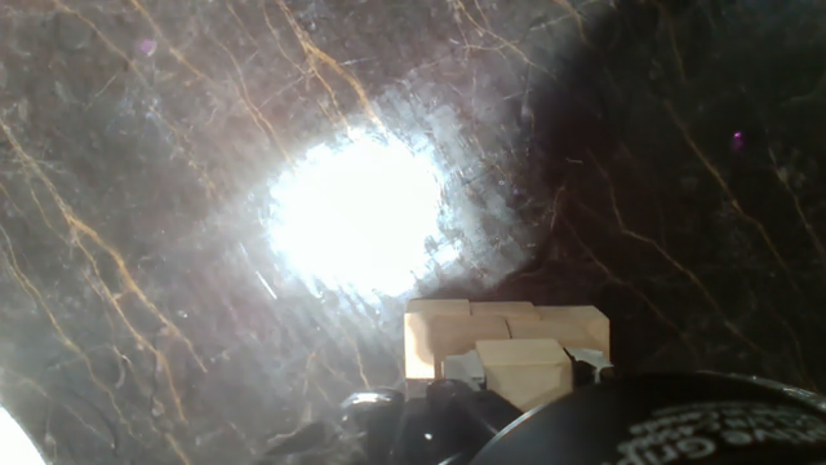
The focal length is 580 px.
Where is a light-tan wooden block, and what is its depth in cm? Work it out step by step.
Location: (518, 310)
Edge pixels: (471, 311), (534, 311)
Size in the image = 534 - 471 = 63 px
Real size ~ 3.0 cm
Depth = focal length * real size / size in the image = 580 * 3.0 / 63 = 27.6 cm
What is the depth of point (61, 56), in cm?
28.6
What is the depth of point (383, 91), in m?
0.279
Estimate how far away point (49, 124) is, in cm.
29.0
